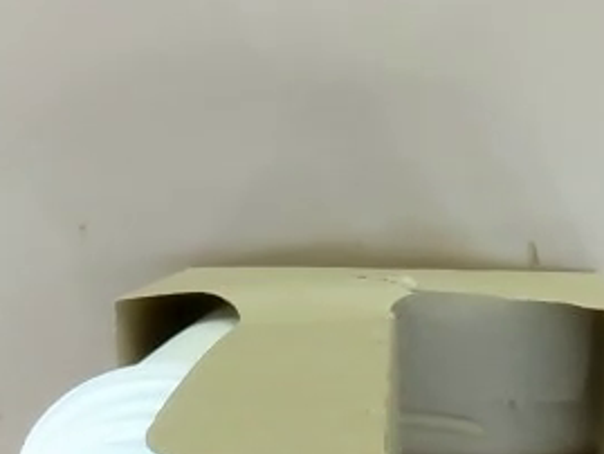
### distance camera the spot at (39, 43)
No need to be exact.
358 mm

### Give me the direct distance from the spot at (3, 230) to the spot at (602, 183). No need to be exact.
269 mm

### Estimate the distance between the camera and the spot at (93, 73). No need to be exact.
356 mm

### I want to know how far the spot at (508, 434) is from the camera. No need to be exact.
340 mm

### What is the distance between the spot at (421, 304) and the spot at (93, 73), measured point to point? No need to be exact.
178 mm

### how far away is the spot at (421, 304) from the camera in this shot
No need to be exact.
343 mm

